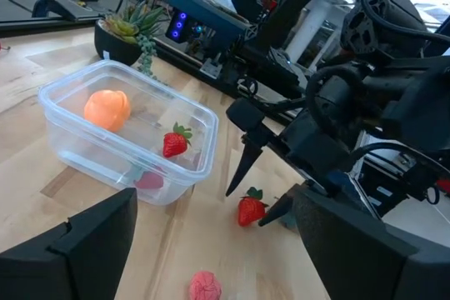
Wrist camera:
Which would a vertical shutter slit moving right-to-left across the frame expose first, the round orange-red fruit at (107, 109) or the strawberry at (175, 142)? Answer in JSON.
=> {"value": "the strawberry"}
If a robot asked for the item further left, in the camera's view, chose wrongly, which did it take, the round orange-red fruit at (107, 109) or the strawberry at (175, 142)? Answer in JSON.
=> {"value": "the strawberry"}
